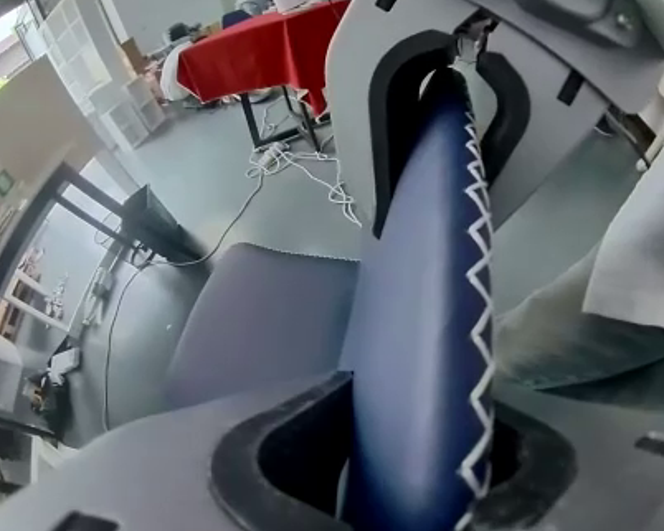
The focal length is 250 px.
(1) In the actual world, the spot at (x=227, y=239) is how far from the spot at (x=179, y=93) (cm)?
Solution: distance from the spot at (x=227, y=239) to the spot at (x=179, y=93) is roughly 206.9 cm
(2) What's the depth to the spot at (x=179, y=93) (cm)?
Solution: The scene depth at the spot at (x=179, y=93) is 207.9 cm.
(3) Is the spot at (x=166, y=325) less than 50 cm out from the lens? Write 1 for yes and 0 for no.
Solution: 0
(4) Please give distance of the spot at (x=417, y=302) from the spot at (x=166, y=325). In cm, please.
Solution: The straight-line distance between the spot at (x=417, y=302) and the spot at (x=166, y=325) is 134.8 cm.
(5) Estimate the camera's range to the spot at (x=227, y=239). In cm, please.
Solution: In camera coordinates, the spot at (x=227, y=239) has a depth of 125.0 cm.
(6) Could you tell me how far apart the spot at (x=319, y=228) and the spot at (x=223, y=116) really are (cm)?
Solution: The spot at (x=319, y=228) and the spot at (x=223, y=116) sit about 175.2 cm from each other.
(7) Estimate the distance between the camera and the spot at (x=319, y=228). In cm, please.
Solution: As far as I can tell, the spot at (x=319, y=228) is 113.4 cm from the camera.
